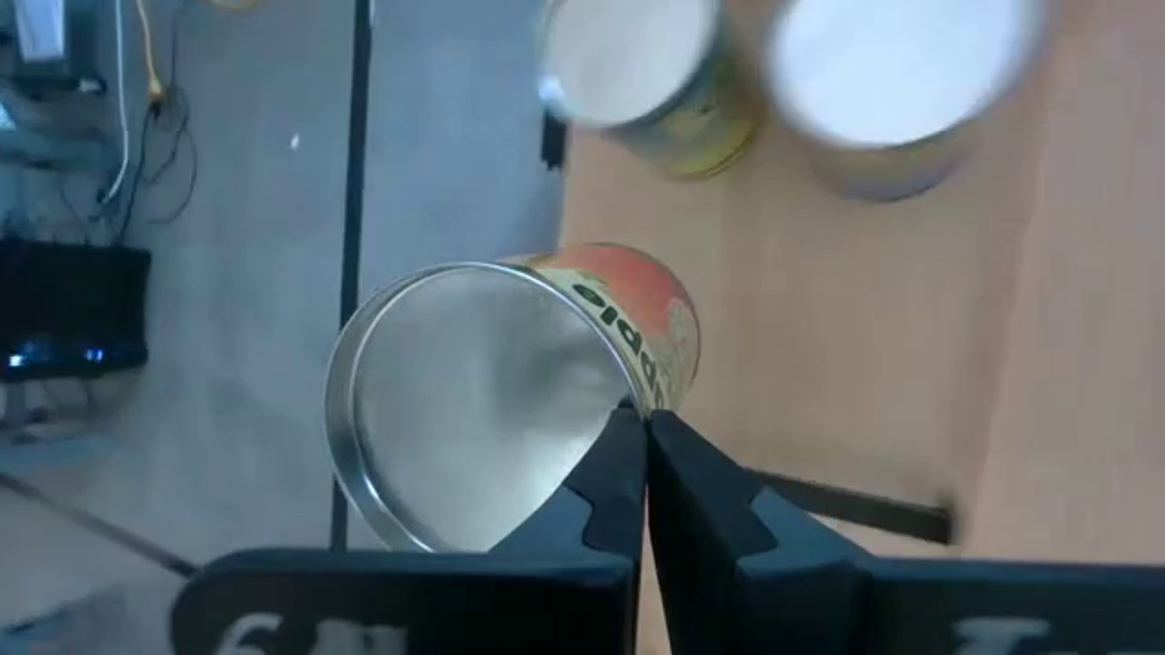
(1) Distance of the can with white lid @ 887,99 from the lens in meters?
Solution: Roughly 0.166m
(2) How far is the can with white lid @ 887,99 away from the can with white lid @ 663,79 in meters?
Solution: Roughly 0.069m
